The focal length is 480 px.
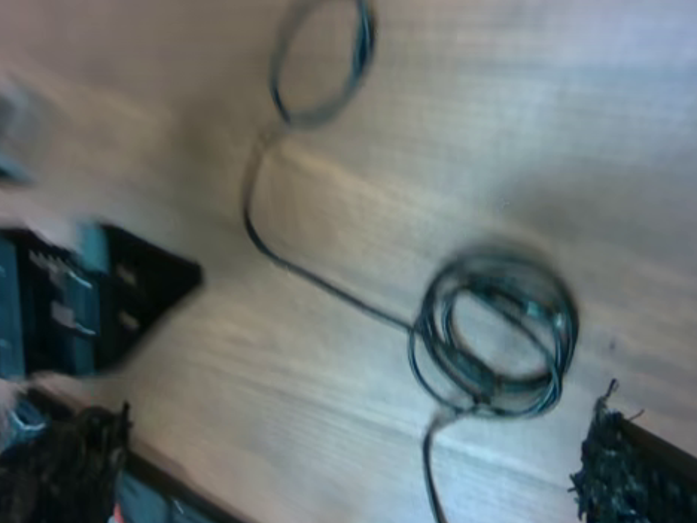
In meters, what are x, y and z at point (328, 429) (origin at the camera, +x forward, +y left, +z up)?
(0.414, 0.017, -0.144)

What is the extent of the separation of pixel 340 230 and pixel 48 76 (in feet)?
1.105

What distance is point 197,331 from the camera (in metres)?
0.454

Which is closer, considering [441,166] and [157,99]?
[441,166]

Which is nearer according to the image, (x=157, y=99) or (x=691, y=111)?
(x=691, y=111)

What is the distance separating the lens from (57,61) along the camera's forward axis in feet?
1.499

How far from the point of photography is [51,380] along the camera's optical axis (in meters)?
0.574

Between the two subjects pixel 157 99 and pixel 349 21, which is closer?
pixel 349 21

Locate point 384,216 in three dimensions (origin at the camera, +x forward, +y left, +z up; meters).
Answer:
(0.349, -0.027, 0.032)

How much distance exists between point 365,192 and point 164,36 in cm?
21.8

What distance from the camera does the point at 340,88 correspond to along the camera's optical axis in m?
0.343

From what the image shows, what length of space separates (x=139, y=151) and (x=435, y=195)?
27.5 centimetres

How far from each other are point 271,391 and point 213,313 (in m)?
0.087

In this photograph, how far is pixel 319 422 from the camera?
416 mm

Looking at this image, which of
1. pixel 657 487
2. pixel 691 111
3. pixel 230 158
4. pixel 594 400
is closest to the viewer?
pixel 657 487

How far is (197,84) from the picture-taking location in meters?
0.394

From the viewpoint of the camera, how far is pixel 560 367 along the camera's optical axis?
0.318 meters

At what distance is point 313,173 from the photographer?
0.366 m

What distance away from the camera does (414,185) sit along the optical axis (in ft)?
1.099

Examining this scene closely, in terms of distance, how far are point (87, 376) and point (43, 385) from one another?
45.4 cm

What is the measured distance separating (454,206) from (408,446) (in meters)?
0.194

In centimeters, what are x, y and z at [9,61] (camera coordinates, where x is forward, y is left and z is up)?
(48.5, 34.0, 20.0)

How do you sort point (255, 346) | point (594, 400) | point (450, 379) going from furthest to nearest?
1. point (255, 346)
2. point (450, 379)
3. point (594, 400)
